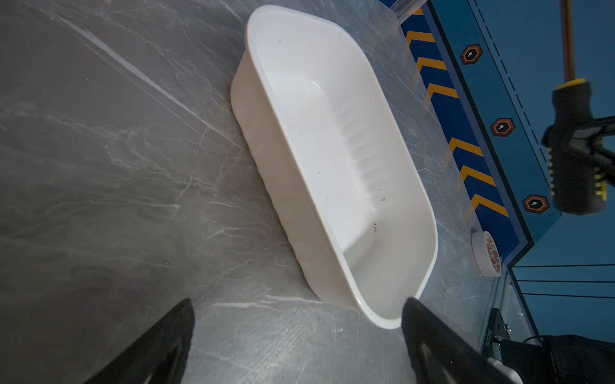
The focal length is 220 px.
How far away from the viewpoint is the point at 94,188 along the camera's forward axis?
0.122 metres

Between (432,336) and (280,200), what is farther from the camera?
(280,200)

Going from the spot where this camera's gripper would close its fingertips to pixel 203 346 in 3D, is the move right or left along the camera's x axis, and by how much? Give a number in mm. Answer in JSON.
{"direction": "left", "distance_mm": 61}

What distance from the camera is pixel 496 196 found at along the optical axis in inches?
23.44

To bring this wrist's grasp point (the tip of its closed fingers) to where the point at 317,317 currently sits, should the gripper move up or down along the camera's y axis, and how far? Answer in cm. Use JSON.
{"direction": "down", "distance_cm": 5.6}

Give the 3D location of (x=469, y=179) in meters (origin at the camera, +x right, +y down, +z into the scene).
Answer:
(0.491, -0.027, 0.629)

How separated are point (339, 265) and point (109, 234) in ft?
0.444

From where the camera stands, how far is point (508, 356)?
0.365 meters

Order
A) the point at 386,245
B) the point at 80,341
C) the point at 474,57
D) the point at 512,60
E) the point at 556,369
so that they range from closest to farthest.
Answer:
the point at 80,341
the point at 386,245
the point at 556,369
the point at 512,60
the point at 474,57

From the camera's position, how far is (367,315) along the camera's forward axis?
138 mm

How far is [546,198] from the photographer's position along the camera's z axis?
0.530 meters

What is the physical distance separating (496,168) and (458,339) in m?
0.705

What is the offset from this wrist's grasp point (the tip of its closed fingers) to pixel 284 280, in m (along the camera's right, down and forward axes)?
(-0.014, 0.020, 0.086)

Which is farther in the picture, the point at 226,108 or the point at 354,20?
the point at 354,20

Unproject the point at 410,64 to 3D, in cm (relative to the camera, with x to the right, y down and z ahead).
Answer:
(28.4, -30.4, 56.3)

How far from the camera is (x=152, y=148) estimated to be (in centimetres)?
14.6

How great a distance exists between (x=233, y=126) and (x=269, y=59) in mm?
72

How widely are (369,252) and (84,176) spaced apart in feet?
0.831

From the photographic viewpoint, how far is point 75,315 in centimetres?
10.6

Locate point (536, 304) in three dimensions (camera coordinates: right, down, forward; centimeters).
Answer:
(63.9, 29.5, 58.6)

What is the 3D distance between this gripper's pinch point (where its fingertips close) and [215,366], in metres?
0.087

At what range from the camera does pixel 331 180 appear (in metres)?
0.250

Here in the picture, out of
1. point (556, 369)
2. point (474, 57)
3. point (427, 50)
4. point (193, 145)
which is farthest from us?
point (427, 50)

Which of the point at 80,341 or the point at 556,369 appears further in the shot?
the point at 556,369

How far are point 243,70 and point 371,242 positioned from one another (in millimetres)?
220

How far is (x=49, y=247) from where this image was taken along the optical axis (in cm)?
10.7

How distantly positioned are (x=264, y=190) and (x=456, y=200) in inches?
19.91
